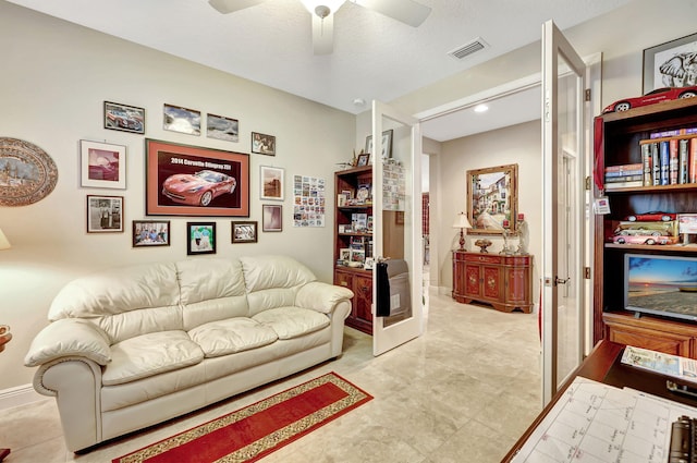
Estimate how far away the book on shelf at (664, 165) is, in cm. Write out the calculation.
Opposite edges: (664, 141), (665, 185)
Physical size ≈ 26.1 cm
Apparent size = √((665 − 664)² + (185 − 141)²) = 44 px
Focal length ≈ 300 px
Distance from the camera = focal length × physical size / apparent size = 300 × 26.1 / 44 = 178.0 cm
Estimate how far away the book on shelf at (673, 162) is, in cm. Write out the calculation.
Opposite edges: (674, 139), (673, 185)
Physical size ≈ 26.8 cm
Apparent size = √((674 − 673)² + (185 − 139)²) = 46 px
Distance from the camera = focal length × physical size / apparent size = 300 × 26.8 / 46 = 174.8 cm
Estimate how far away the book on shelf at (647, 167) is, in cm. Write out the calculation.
Opposite edges: (645, 142), (648, 186)
Physical size ≈ 26.5 cm
Apparent size = √((648 − 645)² + (186 − 142)²) = 44 px
Distance from the camera = focal length × physical size / apparent size = 300 × 26.5 / 44 = 180.7 cm
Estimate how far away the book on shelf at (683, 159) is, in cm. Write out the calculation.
Opposite edges: (684, 139), (683, 184)
Physical size ≈ 25.7 cm
Apparent size = √((684 − 683)² + (184 − 139)²) = 45 px
Distance from the camera = focal length × physical size / apparent size = 300 × 25.7 / 45 = 171.3 cm
